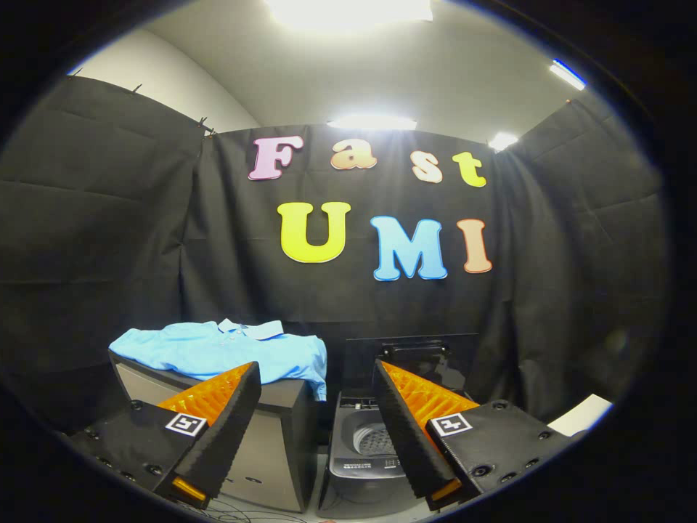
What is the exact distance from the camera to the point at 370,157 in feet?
3.608

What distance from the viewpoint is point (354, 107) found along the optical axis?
1.876 metres

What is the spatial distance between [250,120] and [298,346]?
2451mm

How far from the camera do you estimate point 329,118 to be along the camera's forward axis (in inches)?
80.52

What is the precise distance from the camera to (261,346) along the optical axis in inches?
14.95

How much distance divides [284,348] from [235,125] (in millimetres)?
2009

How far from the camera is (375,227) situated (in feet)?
3.278

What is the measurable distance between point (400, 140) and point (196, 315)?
1.465 metres

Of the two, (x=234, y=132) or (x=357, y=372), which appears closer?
(x=357, y=372)

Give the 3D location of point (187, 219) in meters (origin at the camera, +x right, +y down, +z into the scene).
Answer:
(-0.726, -0.226, 0.867)

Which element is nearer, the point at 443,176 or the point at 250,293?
the point at 250,293

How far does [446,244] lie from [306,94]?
2.017 m

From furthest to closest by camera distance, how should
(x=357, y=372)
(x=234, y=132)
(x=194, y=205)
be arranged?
(x=234, y=132)
(x=194, y=205)
(x=357, y=372)

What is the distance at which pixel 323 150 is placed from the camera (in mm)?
1084

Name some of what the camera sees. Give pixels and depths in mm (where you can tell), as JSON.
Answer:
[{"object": "washing machine", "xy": [361, 465]}, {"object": "grey cabinet", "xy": [276, 450]}, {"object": "black cloth wall", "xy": [91, 240]}, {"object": "light blue shirt", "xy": [214, 349], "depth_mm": 331}, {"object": "pale drum", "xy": [369, 437], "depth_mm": 436}]

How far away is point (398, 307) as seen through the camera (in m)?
0.937

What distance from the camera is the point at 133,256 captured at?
1.938 feet

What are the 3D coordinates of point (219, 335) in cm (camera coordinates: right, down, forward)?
(-25.8, 17.5, 40.0)
